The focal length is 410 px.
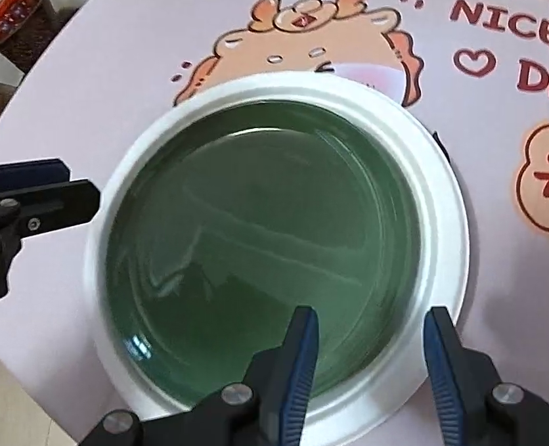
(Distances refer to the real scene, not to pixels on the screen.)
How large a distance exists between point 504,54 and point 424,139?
0.11 m

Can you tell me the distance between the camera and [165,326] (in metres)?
0.21

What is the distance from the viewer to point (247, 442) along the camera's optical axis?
72 mm

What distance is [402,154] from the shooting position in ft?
0.68

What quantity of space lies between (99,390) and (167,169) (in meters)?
0.15

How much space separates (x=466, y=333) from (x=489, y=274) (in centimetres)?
3.3

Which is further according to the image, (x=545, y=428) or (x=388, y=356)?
(x=388, y=356)

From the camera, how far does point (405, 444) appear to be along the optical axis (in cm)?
16.6

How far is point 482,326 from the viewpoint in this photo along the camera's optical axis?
6.91 inches

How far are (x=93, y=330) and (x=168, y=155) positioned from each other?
120 millimetres

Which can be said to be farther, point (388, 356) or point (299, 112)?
point (299, 112)

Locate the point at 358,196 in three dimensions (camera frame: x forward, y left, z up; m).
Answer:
(0.208, -0.044, 0.014)

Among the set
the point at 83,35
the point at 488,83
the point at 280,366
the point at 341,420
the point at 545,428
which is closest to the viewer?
the point at 545,428

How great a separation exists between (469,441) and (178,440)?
0.06m

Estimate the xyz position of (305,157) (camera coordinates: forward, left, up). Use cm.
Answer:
(22.7, -1.7, 3.7)

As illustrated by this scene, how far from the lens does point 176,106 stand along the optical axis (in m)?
0.30

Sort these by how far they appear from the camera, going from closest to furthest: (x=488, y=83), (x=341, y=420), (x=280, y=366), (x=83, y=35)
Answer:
(x=280, y=366)
(x=341, y=420)
(x=488, y=83)
(x=83, y=35)

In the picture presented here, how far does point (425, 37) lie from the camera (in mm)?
255

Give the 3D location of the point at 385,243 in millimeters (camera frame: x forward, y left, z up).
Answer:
(192, -55, -10)

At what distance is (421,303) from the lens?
173 mm

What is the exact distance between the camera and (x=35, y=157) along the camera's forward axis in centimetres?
33.6

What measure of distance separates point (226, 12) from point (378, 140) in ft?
0.71

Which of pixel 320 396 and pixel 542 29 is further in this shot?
pixel 542 29
